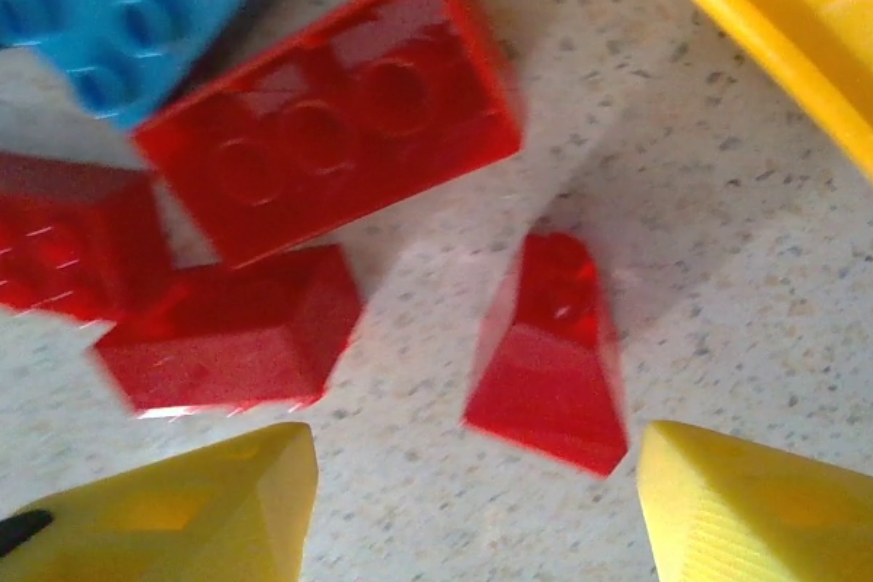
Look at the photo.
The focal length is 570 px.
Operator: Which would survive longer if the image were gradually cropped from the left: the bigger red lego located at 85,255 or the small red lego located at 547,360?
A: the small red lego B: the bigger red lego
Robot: A
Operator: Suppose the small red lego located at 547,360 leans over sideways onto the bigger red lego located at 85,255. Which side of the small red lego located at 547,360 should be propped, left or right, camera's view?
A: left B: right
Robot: A
